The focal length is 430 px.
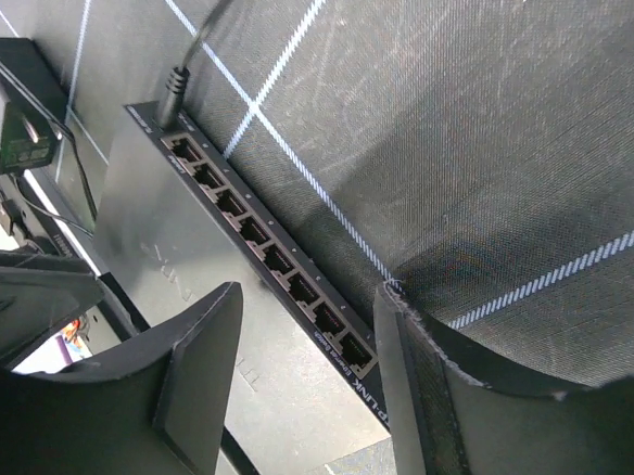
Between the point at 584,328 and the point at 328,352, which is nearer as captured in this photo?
the point at 584,328

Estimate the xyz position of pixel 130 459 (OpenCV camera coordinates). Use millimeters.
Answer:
(-28, 34, 64)

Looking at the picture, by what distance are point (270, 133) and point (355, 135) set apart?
37 millimetres

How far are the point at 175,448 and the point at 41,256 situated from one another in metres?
0.163

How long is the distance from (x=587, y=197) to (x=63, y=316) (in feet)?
0.663

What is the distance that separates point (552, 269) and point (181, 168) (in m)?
0.129

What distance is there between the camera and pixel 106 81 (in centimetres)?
20.9

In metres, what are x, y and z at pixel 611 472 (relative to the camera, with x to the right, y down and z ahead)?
(0.027, 0.021, 0.038)

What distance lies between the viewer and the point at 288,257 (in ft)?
0.531

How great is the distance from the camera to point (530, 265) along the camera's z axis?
117 millimetres

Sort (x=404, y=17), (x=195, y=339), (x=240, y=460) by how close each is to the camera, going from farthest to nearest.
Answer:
(x=240, y=460)
(x=404, y=17)
(x=195, y=339)

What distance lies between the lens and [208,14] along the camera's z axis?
0.154 m

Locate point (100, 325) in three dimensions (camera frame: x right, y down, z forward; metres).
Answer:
(-0.160, 0.065, 0.310)

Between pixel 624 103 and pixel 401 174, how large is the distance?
57 mm

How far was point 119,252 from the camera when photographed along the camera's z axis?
0.213m

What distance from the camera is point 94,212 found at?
23.3 centimetres

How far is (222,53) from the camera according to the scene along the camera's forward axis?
0.157 m

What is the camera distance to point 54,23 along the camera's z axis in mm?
217

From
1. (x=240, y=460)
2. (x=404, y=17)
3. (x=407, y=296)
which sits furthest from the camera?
(x=240, y=460)

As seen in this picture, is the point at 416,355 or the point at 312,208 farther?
the point at 312,208

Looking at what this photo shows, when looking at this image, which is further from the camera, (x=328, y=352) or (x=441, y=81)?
(x=328, y=352)

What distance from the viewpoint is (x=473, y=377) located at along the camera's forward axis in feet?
0.231

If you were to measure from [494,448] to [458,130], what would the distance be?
0.272 feet
